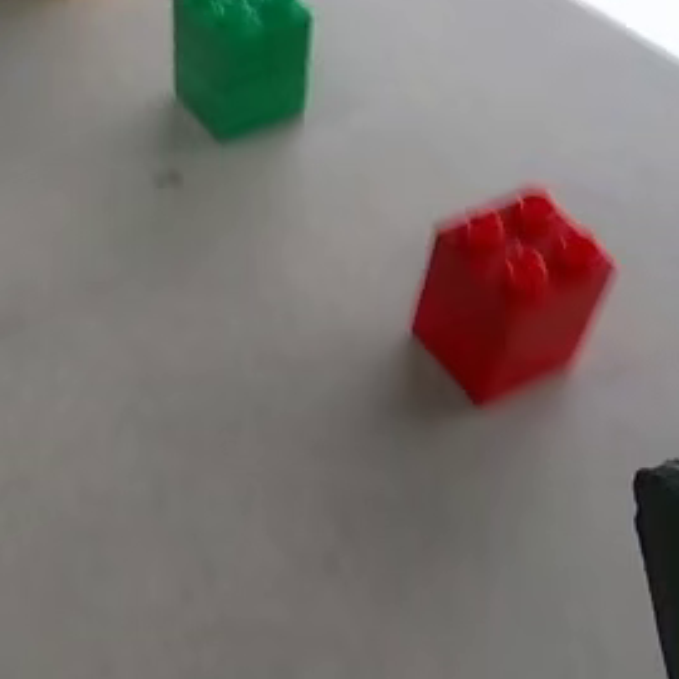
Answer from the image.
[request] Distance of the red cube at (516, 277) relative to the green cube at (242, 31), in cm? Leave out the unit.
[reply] 11.1
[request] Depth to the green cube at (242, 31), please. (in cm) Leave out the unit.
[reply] 27.3
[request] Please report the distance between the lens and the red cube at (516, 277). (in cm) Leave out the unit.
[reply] 21.5
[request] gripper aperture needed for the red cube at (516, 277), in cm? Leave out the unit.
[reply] 4.4
